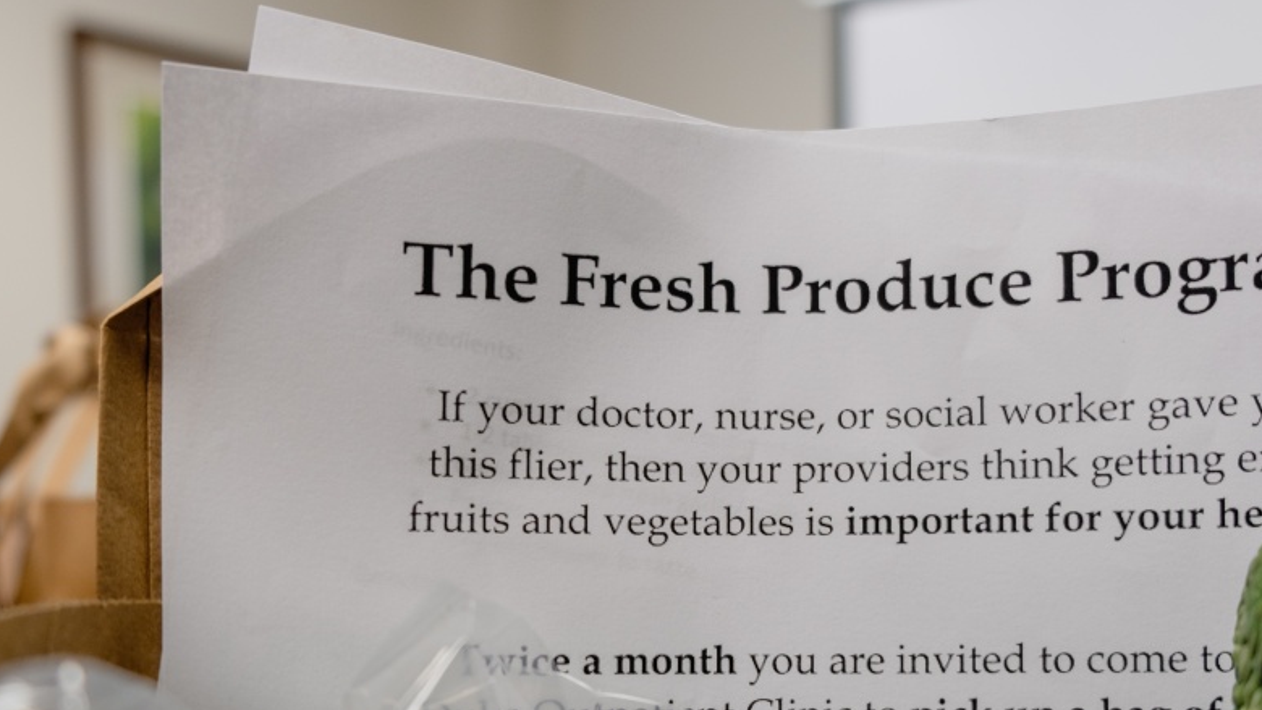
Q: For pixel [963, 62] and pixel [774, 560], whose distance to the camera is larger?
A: pixel [963, 62]
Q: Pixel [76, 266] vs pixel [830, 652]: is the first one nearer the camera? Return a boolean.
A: false
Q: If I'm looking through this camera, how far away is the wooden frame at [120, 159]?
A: 9.0 feet
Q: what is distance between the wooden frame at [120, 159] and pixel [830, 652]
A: 7.5 feet
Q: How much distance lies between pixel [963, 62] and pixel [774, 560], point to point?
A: 7.5 feet
